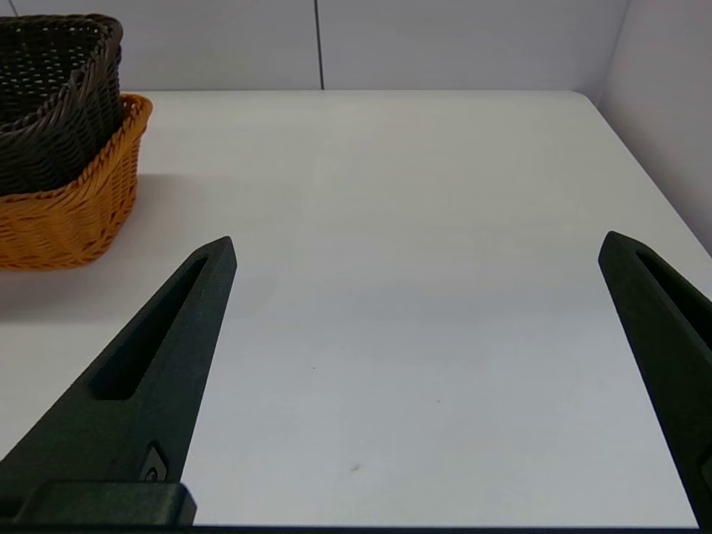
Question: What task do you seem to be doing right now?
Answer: Unclear; possibly handling or stacking baskets

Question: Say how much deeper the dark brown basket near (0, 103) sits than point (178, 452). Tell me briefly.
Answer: 40.3 centimeters farther.

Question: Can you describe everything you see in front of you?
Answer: I see a mostly empty white tabletop with light grey panels behind it and to the right. At the left edge, a dark woven basket sits in an orange-brown one. Two black gripper fingers reach in from the left and right sides.

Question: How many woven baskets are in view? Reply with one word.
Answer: Two

